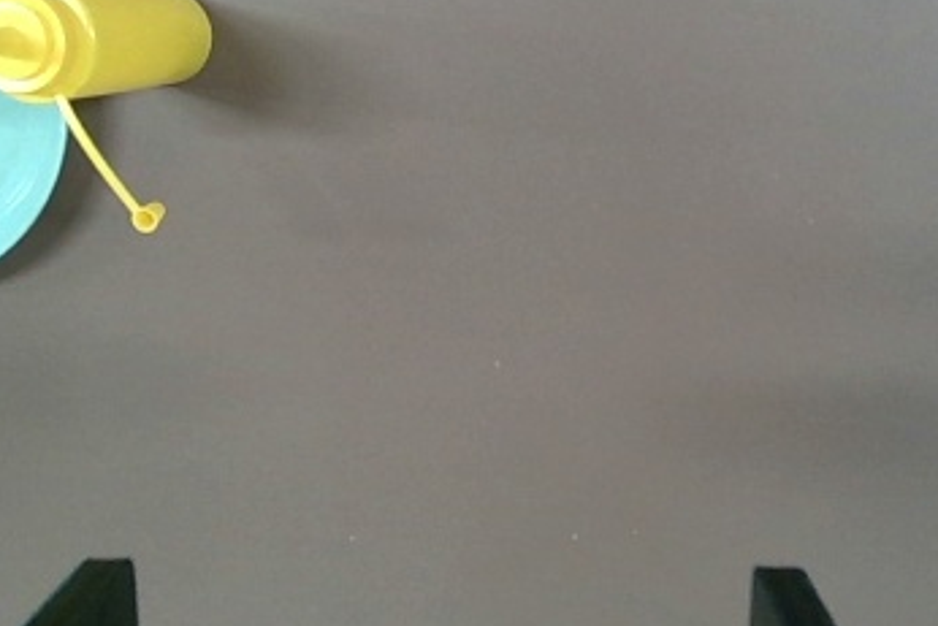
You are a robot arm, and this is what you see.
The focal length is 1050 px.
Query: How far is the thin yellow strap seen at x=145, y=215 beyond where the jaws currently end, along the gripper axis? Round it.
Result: 26 centimeters.
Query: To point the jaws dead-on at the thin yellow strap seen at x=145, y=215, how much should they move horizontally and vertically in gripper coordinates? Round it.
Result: 14 centimeters to the left and 3 centimeters up.
